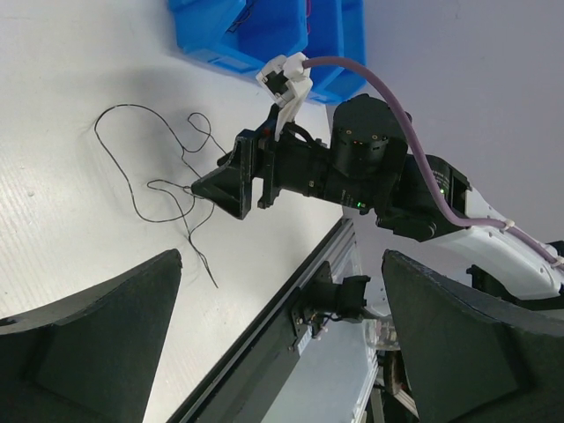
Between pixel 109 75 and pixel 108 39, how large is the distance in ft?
0.122

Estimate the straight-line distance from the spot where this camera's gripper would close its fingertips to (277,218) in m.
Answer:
0.491

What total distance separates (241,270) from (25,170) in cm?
32.3

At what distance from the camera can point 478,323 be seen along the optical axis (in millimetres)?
75

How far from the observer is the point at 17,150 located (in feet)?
0.932

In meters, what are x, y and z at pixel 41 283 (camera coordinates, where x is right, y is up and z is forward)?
(-0.212, -0.058, 0.299)

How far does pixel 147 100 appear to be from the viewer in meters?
0.395

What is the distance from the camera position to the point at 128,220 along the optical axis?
0.374 metres

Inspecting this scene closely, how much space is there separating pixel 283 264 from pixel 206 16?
426 mm

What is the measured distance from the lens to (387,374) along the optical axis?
2.144 m

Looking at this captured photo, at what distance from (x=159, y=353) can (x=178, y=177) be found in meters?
0.336

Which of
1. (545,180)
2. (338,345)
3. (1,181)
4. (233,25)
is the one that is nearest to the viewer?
(1,181)

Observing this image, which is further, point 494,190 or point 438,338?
point 494,190

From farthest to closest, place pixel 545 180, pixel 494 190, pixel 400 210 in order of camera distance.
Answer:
pixel 494 190, pixel 545 180, pixel 400 210

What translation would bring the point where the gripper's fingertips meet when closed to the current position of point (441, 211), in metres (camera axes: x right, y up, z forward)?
(0.147, 0.022, 0.170)

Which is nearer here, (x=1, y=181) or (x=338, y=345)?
(x=1, y=181)

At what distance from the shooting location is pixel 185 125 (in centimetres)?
44.6

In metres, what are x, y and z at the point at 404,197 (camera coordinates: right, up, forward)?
(0.119, 0.019, 0.341)

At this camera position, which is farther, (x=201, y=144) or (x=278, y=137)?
(x=201, y=144)

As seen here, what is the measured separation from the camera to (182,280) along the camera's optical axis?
0.441 m

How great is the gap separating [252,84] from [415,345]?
0.538m

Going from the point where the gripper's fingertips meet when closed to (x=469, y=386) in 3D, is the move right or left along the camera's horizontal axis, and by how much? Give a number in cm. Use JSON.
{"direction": "right", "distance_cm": 4.5}

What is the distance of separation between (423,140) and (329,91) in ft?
0.885

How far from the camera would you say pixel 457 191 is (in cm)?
35.6

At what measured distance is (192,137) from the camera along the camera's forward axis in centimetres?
45.6

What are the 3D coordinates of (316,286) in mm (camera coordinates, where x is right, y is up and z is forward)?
(69, -148, 735)

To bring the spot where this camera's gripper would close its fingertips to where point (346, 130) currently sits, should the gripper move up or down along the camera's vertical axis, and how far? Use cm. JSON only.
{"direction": "up", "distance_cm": 9.0}
